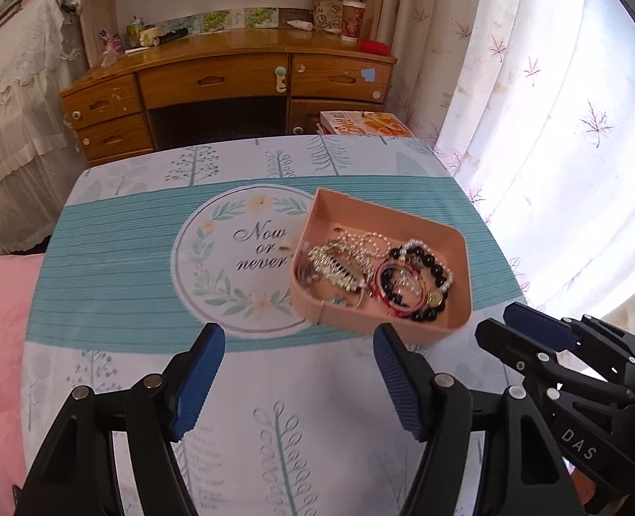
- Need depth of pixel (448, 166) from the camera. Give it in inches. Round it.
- Looks like 25 in.
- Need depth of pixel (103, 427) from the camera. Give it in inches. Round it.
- Looks like 2 in.
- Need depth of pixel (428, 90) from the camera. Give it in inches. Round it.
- Looks like 26 in.
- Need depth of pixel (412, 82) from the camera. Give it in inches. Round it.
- Looks like 29 in.
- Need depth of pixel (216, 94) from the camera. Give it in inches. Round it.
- Looks like 28 in.
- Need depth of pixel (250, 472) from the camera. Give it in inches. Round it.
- Looks like 7 in.
